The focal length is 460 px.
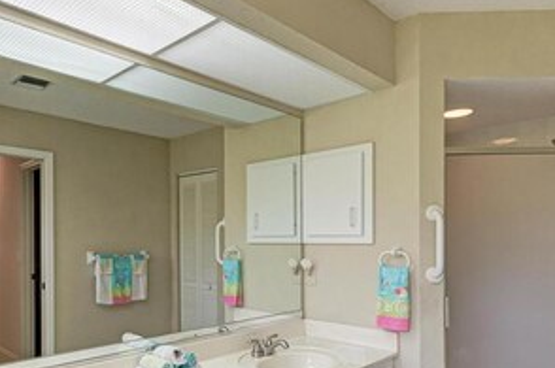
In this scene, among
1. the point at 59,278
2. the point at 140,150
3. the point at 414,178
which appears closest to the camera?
the point at 59,278

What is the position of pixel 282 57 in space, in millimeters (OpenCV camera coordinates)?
(-10, -538, 2112)

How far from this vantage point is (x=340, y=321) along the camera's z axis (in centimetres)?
262

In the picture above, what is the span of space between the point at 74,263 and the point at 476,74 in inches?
85.1

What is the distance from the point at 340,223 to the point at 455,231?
630mm

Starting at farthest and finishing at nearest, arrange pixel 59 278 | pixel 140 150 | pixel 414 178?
pixel 414 178, pixel 140 150, pixel 59 278

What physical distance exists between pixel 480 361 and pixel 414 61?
64.8 inches

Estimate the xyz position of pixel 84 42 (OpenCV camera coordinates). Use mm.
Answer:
(-734, -528, 1660)

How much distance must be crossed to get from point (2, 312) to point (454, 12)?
2515 mm

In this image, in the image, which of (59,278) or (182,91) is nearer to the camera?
(59,278)

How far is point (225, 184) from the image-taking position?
251 cm

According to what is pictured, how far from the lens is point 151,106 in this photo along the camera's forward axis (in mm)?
2127

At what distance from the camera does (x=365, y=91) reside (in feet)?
8.74

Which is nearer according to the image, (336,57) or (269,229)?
(336,57)

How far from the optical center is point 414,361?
2.38m

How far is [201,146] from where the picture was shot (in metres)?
2.38

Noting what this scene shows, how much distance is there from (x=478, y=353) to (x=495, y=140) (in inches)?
77.7

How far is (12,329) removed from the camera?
145 cm

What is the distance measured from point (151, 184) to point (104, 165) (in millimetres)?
258

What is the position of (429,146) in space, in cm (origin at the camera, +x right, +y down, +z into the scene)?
(70, -17, 250)

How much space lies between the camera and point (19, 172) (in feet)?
5.26

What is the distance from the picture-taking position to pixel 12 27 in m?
1.47

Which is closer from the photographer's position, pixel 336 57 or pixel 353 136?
pixel 336 57
